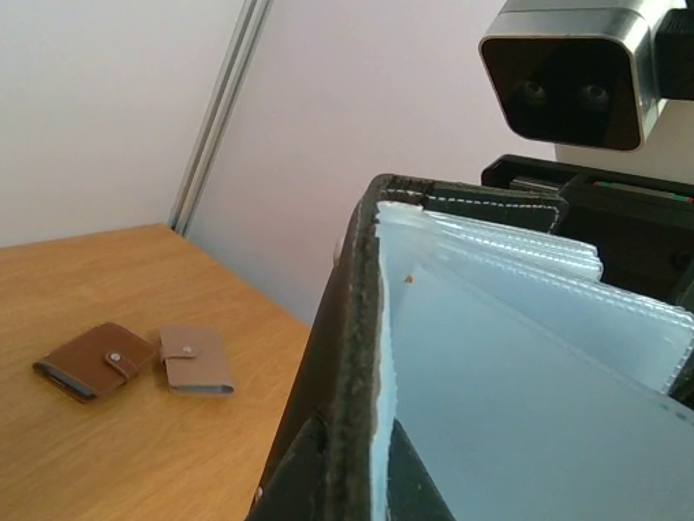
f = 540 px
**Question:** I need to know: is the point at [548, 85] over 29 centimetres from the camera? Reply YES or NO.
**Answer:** NO

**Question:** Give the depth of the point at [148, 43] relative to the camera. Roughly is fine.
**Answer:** 71 centimetres

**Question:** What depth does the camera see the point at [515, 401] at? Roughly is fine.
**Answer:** 11 centimetres

